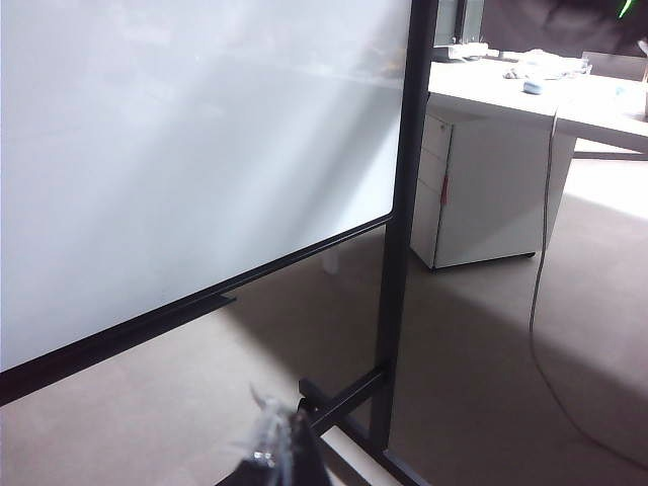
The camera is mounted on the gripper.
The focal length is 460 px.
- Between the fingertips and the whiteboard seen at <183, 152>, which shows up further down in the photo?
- The fingertips.
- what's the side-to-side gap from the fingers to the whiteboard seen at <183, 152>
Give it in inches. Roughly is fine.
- Left 5 in.
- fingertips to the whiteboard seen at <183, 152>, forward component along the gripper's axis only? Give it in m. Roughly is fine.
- 0.37 m.
